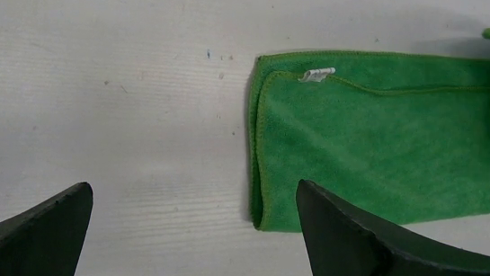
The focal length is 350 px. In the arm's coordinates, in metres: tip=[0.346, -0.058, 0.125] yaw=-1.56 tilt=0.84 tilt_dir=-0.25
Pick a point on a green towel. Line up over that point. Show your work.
Green towel: pixel (393, 133)
Where the gripper would land: (158, 156)
Offset right in the picture ≈ 0.213 m
Offset up in the picture ≈ 0.014 m
Picture right, in the arm's axes = (cos(yaw), sin(yaw)) = (cos(-1.56), sin(-1.56)) = (0.011, -1.000)
Picture up, in the arm's axes = (-sin(yaw), cos(yaw)) = (1.000, 0.011)
Move = offset right × picture right + offset up × picture up = 0.213 × (0.011, -1.000) + 0.014 × (1.000, 0.011) = (0.016, -0.213) m
Target = tip + move = (0.346, -0.058) + (0.016, -0.213) = (0.362, -0.271) m
Length of the move = √(0.016² + (-0.213)²) = 0.214 m
Lined up already (within 0.02 m)? 0.214 ≥ 0.02, so no
